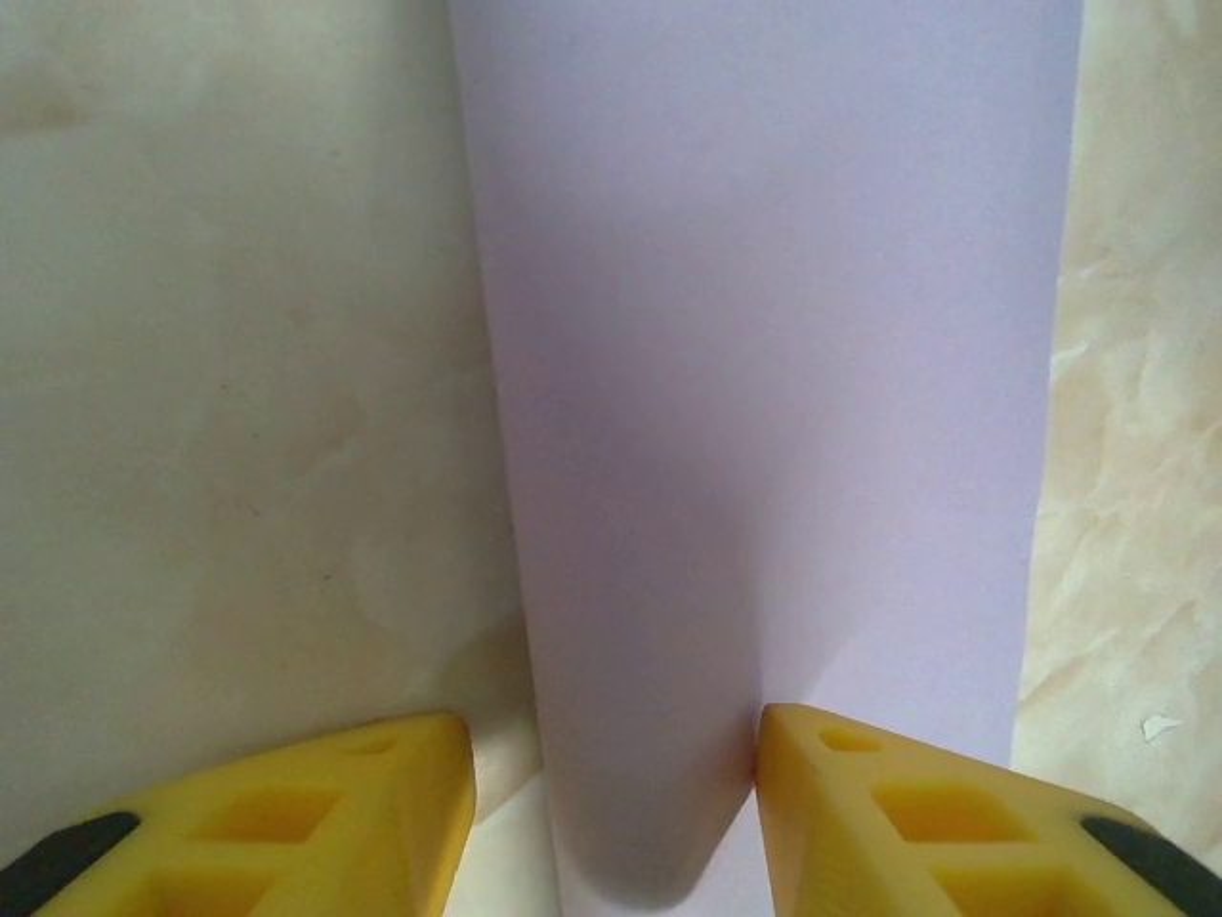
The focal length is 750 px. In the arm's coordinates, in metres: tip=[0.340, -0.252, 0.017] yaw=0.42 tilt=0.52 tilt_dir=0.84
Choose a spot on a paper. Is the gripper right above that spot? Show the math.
Paper: pixel (764, 383)
Spot straight below the gripper: (604, 739)
Gap right in the picture ≈ 0.022 m
Gap up in the picture ≈ 0.044 m
Picture right, in the arm's axes = (cos(yaw), sin(yaw)) = (cos(0.42), sin(0.42)) = (0.913, 0.408)
Picture up, in the arm's axes = (-sin(yaw), cos(yaw)) = (-0.408, 0.913)
Move = gap right × picture right + gap up × picture up = 0.022 × (0.913, 0.408) + 0.044 × (-0.408, 0.913) = (0.002, 0.049) m
Goal = tip + move = (0.340, -0.252) + (0.002, 0.049) = (0.342, -0.203) m
Length of the move = √(0.002² + 0.049²) = 0.049 m
Lined up (within 0.02 m)? 0.049 ≥ 0.02, so no
